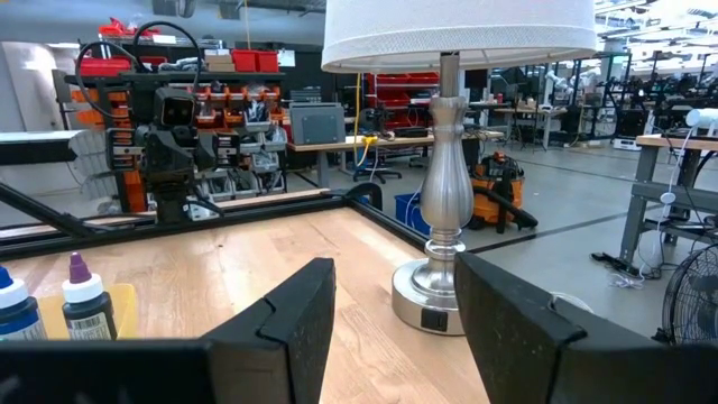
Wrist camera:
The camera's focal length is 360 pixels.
The camera sees the spot at pixel [200, 132] at a depth of 54.0cm.
The camera sees the spot at pixel [229, 89] at a depth of 217.7cm.
The camera sees the spot at pixel [604, 322] at a depth of 6.4cm.
The camera sees the spot at pixel [386, 248] at a depth of 61.0cm.
The camera sees the spot at pixel [222, 69] at a depth of 217.8cm.
The camera sees the spot at pixel [373, 336] at a depth of 38.9cm.
By my estimate, the spot at pixel [336, 257] is 57.9cm from the camera.
The estimated distance from the spot at pixel [222, 69] to the spot at pixel [373, 336] is 220.4cm.
